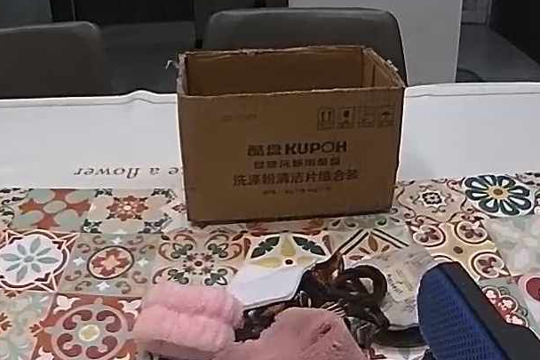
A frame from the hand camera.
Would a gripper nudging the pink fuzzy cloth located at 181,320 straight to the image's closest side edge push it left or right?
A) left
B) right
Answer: A) left
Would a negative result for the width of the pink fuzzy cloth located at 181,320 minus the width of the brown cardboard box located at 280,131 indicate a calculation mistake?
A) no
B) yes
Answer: A) no
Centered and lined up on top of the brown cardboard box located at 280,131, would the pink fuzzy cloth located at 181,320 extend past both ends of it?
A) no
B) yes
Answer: A) no
